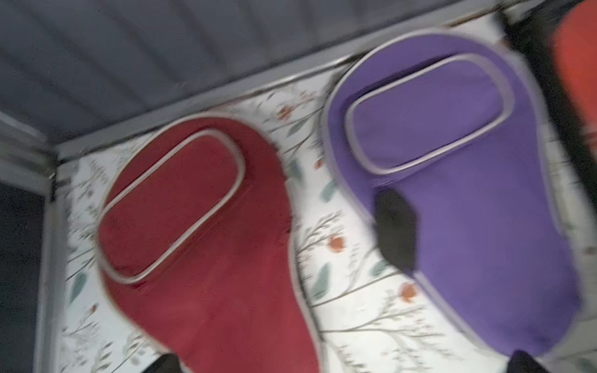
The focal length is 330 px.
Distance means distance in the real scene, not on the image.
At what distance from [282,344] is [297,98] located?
0.23 metres

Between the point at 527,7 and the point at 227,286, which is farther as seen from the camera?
the point at 527,7

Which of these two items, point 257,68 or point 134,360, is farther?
point 257,68

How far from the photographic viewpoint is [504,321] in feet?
0.76

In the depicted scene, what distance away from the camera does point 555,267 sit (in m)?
0.23

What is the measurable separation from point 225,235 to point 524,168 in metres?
0.26

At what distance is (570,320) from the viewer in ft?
0.71

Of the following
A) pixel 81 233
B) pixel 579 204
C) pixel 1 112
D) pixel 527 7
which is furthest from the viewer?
pixel 1 112

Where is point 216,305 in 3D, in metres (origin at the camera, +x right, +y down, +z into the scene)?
(-0.065, 0.091, 0.282)

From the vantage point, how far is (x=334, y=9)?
34.7 cm

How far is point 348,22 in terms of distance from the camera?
362 mm

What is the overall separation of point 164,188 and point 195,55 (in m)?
0.15

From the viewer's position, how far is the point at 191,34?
1.160 feet

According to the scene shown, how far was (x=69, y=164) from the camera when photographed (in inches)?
16.87

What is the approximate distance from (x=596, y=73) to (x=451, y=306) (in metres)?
0.22

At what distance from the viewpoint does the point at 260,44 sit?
0.38m

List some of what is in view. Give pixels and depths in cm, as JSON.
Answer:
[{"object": "maroon cover", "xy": [211, 266], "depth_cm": 29.1}]

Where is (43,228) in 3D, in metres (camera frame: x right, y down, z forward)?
(-0.305, 0.047, 0.444)
